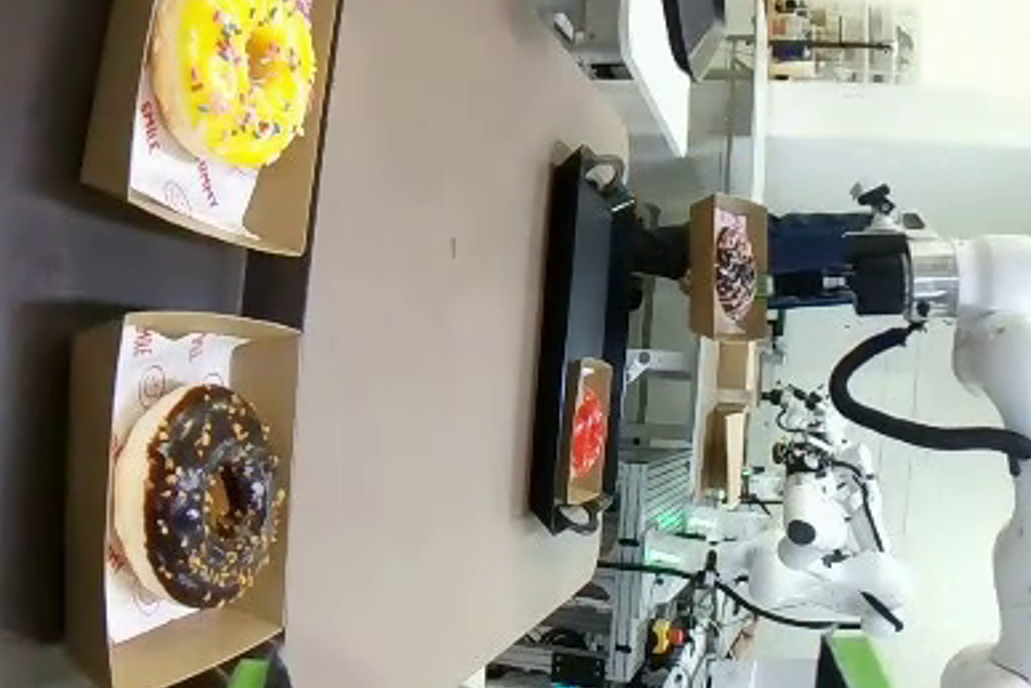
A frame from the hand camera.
[request] Is the yellow donut at [233, 65] or is the stiff cardboard box at [712, 321] the farther one from the camera?
a: the stiff cardboard box b: the yellow donut
[reply] a
[request] From end to end, how long is the stiff cardboard box at [712, 321]?
a: 10.3 cm b: 20.8 cm c: 7.3 cm d: 14.7 cm
[reply] d
